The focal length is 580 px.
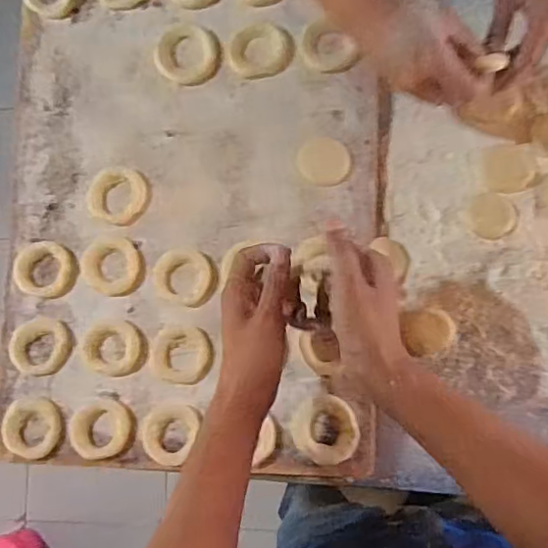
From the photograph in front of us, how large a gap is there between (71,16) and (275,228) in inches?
14.28

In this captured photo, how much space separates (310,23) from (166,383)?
440 mm

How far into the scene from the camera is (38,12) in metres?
0.719

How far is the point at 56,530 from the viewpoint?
1.591 m

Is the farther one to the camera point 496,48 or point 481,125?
point 481,125

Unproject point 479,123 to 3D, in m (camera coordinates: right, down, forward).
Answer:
(0.230, -0.167, 0.657)

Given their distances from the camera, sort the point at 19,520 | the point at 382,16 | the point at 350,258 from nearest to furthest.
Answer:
the point at 350,258 < the point at 382,16 < the point at 19,520

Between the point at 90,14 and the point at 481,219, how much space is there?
0.517 m

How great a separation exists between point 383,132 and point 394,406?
0.341 metres

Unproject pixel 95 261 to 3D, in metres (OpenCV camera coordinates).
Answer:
(-0.204, -0.013, 0.662)

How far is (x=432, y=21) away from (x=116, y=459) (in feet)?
1.783

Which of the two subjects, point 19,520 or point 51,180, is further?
point 19,520

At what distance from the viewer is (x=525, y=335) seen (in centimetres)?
62.3

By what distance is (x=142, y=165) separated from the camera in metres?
0.684

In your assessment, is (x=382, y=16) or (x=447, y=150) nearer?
(x=382, y=16)

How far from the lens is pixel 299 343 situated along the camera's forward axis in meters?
0.620

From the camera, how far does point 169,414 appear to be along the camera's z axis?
24.72 inches

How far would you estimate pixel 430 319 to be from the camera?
0.634 m

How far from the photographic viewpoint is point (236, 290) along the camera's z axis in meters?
0.509

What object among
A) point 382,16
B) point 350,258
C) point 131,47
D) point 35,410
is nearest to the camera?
point 350,258

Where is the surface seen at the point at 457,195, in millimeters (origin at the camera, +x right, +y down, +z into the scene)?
(201, -85, 638)

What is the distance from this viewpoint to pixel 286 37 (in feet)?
2.244

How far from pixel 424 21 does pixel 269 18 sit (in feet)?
0.728
